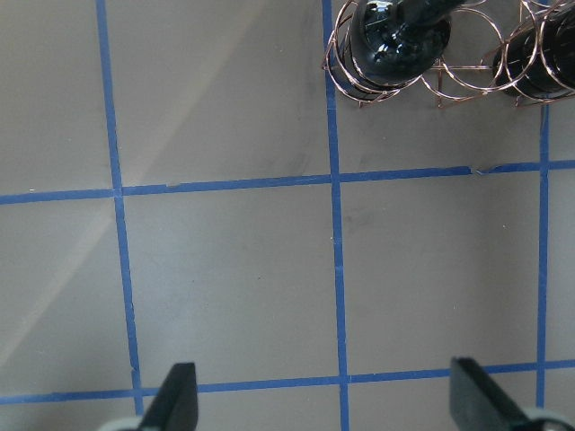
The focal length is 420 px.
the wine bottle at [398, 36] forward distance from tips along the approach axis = 5.3 in.
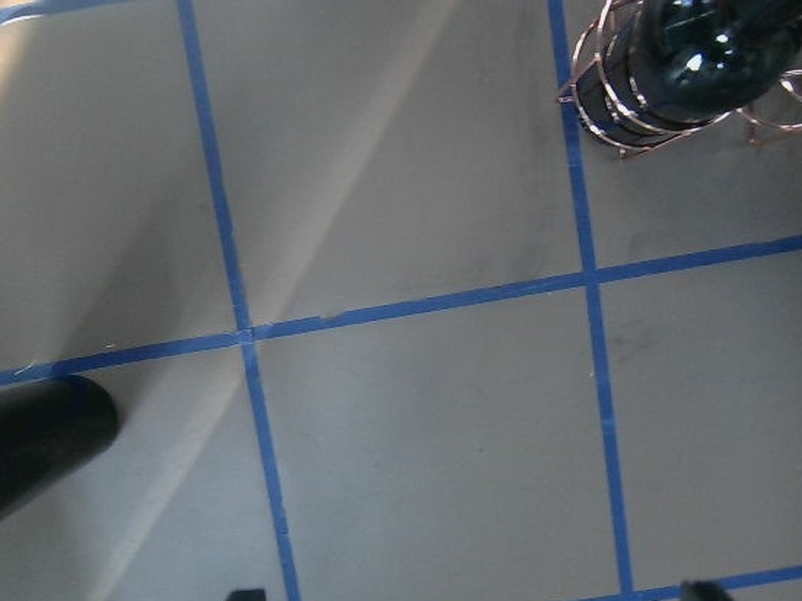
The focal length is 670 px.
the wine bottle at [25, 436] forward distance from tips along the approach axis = 8.6 in.
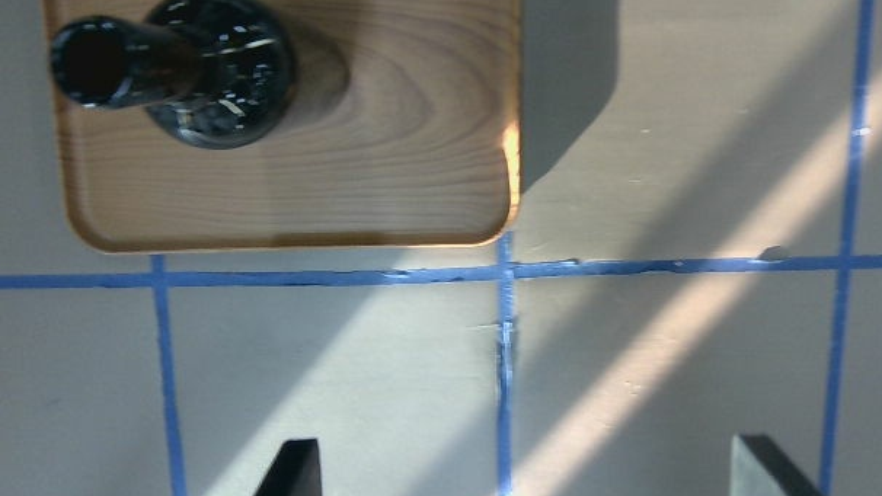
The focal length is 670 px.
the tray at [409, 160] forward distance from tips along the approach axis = 12.0 in.
